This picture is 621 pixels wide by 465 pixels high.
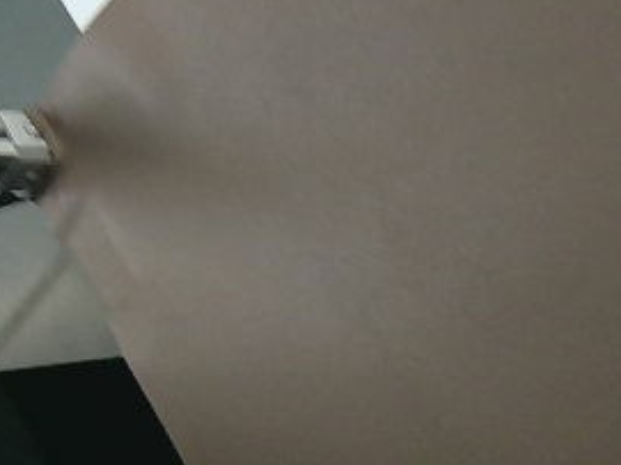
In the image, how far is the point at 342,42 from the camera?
1.292ft

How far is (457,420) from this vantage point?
36.5 centimetres

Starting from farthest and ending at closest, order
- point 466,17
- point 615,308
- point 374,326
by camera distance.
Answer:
point 374,326
point 466,17
point 615,308

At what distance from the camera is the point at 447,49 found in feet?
1.20

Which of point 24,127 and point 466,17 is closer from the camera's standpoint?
point 466,17

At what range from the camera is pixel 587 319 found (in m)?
0.34

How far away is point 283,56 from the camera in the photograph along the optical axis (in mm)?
413

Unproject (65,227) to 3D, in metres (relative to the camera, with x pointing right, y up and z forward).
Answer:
(-0.116, 0.002, 0.502)

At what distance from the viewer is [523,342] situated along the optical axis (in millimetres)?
351

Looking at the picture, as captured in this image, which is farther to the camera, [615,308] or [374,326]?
[374,326]

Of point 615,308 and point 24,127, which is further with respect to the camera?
point 24,127

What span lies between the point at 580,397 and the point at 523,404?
0.02 m

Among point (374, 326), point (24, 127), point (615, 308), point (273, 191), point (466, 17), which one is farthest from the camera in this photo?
point (24, 127)

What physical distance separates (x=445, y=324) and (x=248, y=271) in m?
0.09

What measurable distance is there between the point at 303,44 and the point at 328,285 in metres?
0.09

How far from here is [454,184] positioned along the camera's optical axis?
0.36 metres

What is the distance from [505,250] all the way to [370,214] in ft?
0.18

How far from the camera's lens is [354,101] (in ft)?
1.28

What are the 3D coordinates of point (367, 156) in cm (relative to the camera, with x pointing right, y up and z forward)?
(2.1, 2.7, 38.6)

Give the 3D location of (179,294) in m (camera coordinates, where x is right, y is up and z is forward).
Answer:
(-0.055, -0.026, 0.448)

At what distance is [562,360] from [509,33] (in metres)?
0.11

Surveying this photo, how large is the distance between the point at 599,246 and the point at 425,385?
0.261 feet

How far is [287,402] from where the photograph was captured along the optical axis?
1.346ft
